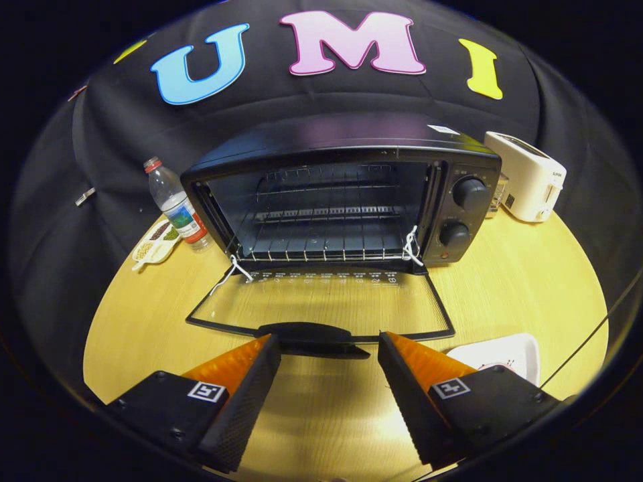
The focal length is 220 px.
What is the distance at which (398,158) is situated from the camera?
15.3 cm

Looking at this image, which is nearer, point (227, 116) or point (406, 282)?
point (406, 282)

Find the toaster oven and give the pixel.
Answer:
(342,195)

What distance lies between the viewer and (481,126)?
0.45 metres

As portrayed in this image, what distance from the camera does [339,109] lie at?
0.47 meters

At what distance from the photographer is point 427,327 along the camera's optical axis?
8.53 inches

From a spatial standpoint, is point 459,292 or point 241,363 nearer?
point 241,363

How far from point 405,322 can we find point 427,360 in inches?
5.85

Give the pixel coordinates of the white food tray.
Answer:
(499,351)

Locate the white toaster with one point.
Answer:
[525,175]

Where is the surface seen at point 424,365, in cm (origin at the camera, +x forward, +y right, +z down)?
(8.4, 5.3, 7.5)

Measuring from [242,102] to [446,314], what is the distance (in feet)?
2.26

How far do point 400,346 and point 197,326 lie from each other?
0.28 meters

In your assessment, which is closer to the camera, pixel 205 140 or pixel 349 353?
pixel 349 353

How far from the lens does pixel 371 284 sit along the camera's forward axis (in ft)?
0.88

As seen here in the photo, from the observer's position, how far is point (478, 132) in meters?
0.47

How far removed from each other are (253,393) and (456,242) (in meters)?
0.24

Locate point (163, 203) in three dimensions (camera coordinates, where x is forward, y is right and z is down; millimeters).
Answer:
(274, -258, -71)

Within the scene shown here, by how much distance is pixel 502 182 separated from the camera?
0.29m

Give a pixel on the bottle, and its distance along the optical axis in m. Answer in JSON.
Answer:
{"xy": [178, 205], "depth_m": 0.291}

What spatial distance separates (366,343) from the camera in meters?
0.21
